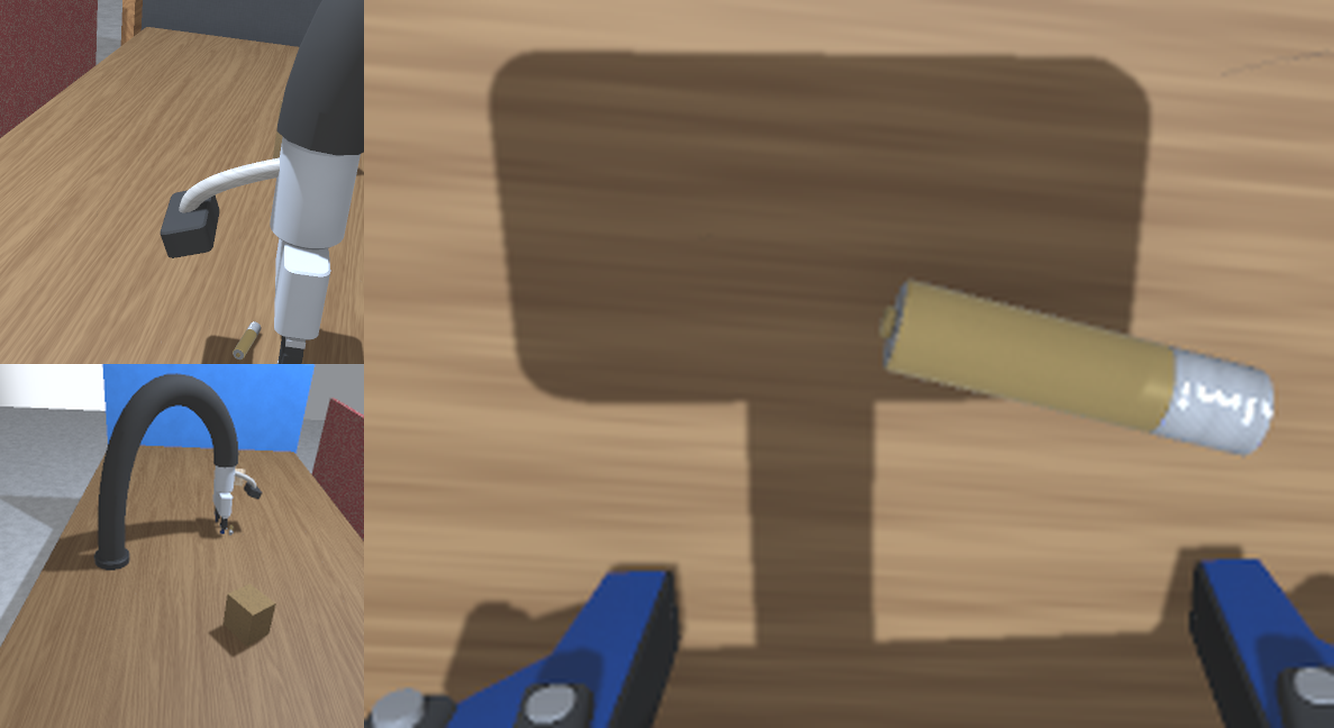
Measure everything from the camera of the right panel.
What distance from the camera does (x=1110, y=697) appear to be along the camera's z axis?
14.1 cm

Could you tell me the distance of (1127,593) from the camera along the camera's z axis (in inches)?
5.27

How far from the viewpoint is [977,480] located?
0.418ft

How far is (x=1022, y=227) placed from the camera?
0.371 feet

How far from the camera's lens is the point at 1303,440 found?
123mm

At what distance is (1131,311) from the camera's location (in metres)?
0.117

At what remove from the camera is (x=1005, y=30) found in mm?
104

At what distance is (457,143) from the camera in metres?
0.112
